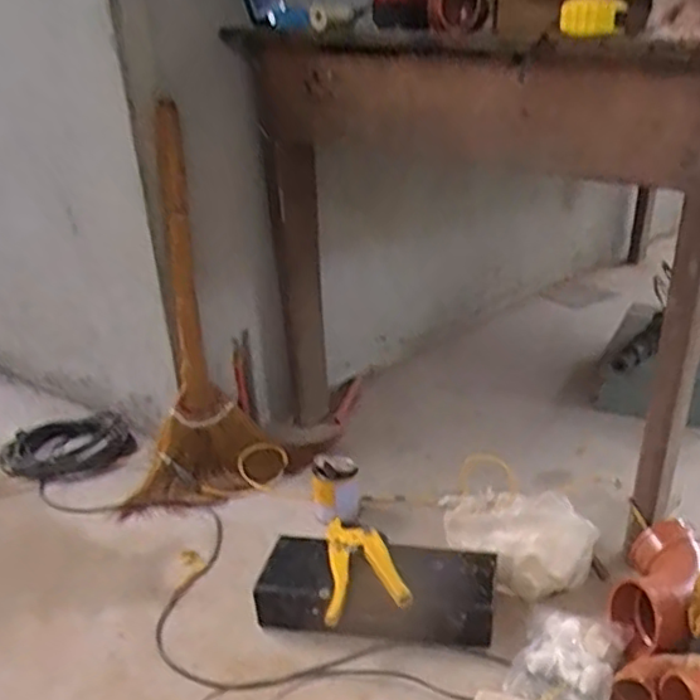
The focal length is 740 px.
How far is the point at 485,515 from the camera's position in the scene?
3.921ft

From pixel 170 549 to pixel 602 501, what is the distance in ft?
2.573

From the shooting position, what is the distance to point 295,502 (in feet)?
4.499

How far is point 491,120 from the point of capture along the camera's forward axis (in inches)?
51.45

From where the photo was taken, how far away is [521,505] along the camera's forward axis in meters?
1.199

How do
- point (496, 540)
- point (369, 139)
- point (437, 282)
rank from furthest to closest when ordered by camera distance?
1. point (437, 282)
2. point (369, 139)
3. point (496, 540)

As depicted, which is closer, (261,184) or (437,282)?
(261,184)

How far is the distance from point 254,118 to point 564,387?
0.947 m

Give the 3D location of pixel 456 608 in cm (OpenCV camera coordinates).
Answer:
(15.5, 37.6, 102.9)

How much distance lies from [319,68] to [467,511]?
2.662ft

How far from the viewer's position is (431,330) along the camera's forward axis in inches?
81.63

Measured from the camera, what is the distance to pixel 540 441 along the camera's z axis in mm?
1660

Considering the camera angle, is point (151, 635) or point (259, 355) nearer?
point (151, 635)

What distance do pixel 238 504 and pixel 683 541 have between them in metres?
0.805

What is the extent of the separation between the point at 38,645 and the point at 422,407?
1023 millimetres

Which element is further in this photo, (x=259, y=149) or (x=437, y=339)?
(x=437, y=339)

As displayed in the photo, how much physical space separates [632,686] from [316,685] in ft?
1.447

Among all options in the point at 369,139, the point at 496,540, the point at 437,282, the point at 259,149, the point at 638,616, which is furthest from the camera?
the point at 437,282

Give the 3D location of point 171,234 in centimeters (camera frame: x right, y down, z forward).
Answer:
(-30.7, -18.9, 143.2)

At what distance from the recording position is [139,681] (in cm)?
101.8

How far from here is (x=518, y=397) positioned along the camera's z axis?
1.871 metres

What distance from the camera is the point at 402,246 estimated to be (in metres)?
1.872

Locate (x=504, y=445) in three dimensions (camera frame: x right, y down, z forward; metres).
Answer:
(0.358, 0.220, 1.687)
